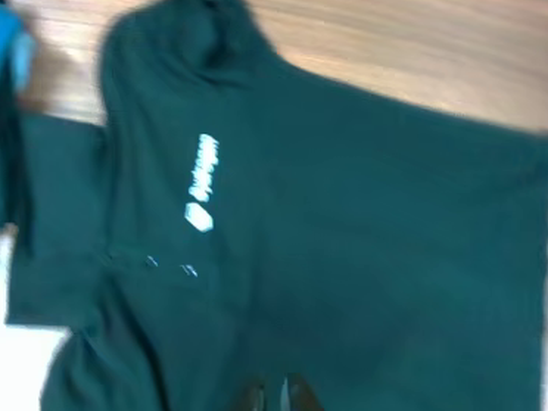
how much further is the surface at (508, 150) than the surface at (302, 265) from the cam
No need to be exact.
93 mm
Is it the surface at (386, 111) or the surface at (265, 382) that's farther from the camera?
the surface at (386, 111)
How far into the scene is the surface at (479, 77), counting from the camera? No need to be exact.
593 mm
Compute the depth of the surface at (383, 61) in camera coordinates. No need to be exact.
562 mm
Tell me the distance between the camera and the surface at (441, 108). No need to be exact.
573 mm
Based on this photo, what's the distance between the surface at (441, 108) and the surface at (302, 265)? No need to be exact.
258 mm
